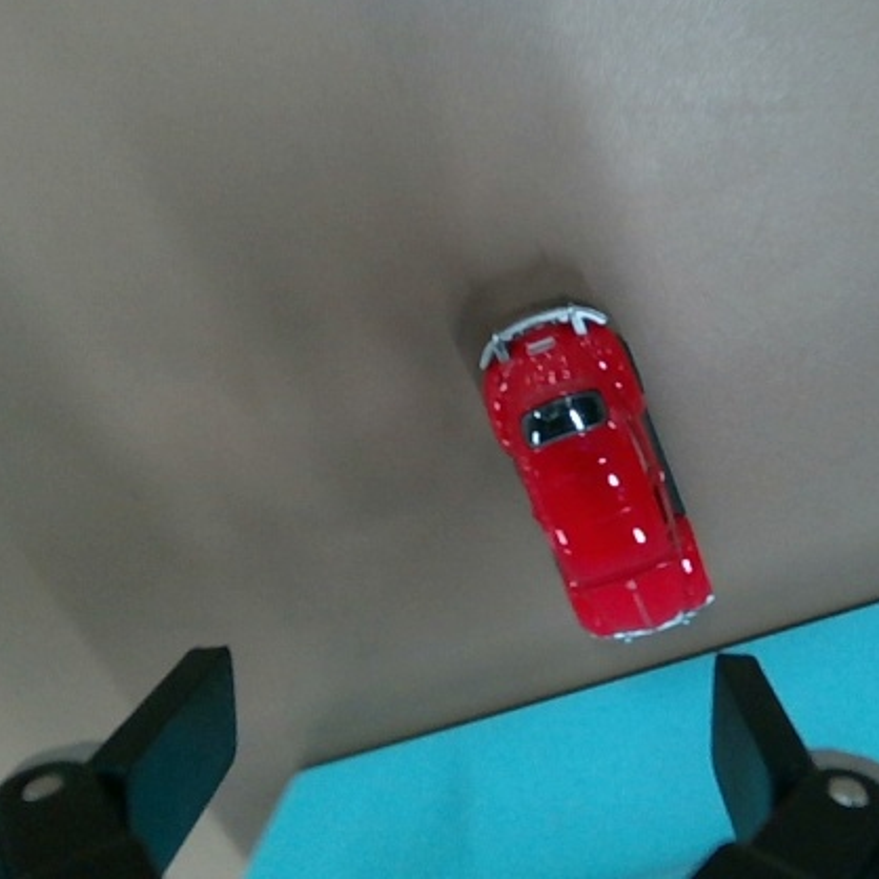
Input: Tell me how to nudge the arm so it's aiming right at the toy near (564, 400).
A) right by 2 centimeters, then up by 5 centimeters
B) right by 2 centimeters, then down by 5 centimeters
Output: A) right by 2 centimeters, then up by 5 centimeters
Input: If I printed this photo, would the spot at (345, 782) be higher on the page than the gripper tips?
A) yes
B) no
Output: B) no
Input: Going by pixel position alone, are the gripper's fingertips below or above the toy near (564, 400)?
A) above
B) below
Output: B) below
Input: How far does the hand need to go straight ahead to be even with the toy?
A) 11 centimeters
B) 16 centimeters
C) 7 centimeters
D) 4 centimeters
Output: C) 7 centimeters
